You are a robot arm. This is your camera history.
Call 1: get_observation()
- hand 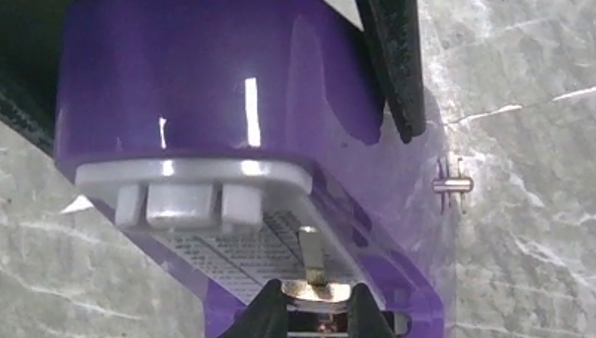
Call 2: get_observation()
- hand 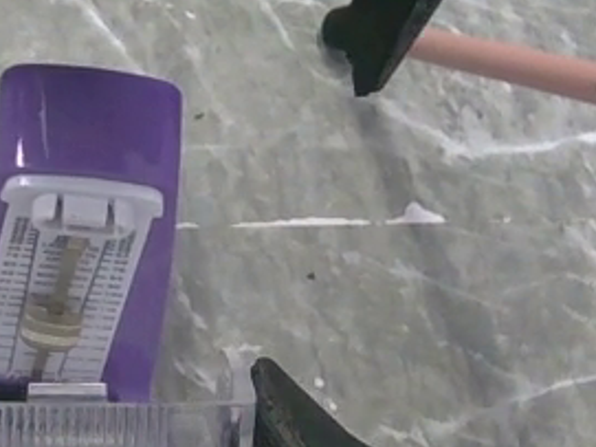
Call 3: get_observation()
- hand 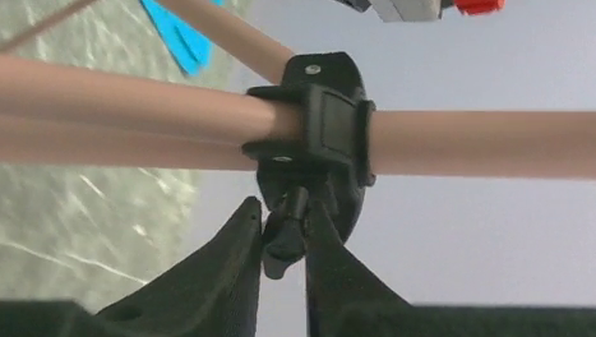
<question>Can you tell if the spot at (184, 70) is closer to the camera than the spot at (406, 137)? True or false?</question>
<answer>false</answer>
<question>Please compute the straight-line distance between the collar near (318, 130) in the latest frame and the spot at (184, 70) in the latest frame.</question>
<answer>Looks like 0.497 meters.</answer>
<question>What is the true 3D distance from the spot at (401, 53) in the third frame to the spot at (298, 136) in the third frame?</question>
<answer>Best guess: 0.616 meters.</answer>
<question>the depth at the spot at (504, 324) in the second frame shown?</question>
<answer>Close to 0.441 meters.</answer>
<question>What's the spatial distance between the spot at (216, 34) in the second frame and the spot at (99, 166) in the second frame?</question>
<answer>Around 0.261 meters.</answer>
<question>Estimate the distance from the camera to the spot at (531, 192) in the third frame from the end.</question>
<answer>That's 0.268 meters.</answer>
